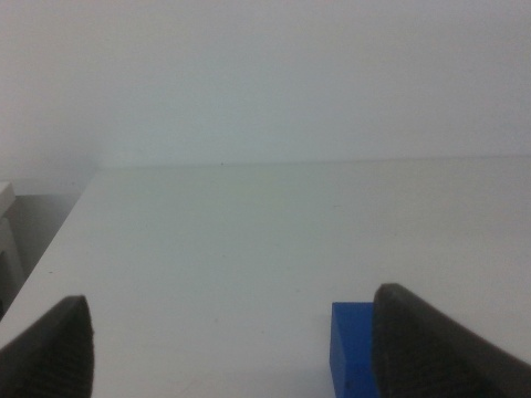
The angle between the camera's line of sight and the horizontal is 27 deg.
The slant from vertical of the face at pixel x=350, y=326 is 87 deg.
